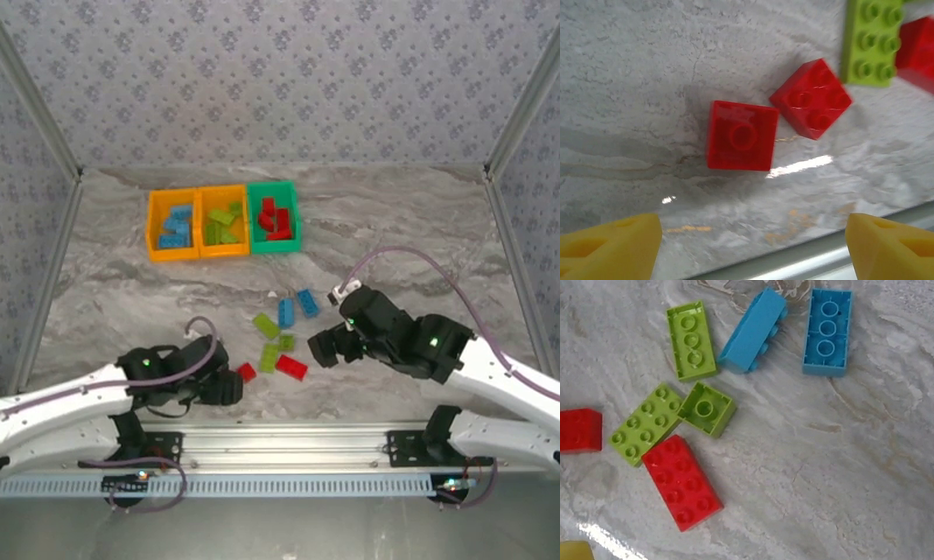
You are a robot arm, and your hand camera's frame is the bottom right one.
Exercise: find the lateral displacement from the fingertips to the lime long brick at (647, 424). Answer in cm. Left: 9.2 cm.
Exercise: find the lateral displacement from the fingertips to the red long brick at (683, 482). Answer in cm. Left: 5.9 cm.
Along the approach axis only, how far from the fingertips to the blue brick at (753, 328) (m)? 0.195 m.
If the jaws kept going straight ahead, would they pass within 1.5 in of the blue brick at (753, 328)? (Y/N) Y.
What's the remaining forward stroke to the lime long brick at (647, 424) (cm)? 18.0 cm.
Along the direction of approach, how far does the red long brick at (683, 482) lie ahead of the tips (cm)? 14.3 cm.
